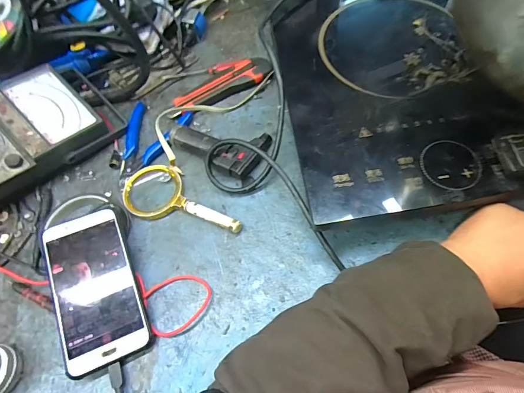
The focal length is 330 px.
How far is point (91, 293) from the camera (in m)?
0.330
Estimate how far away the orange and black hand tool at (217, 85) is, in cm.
47.3
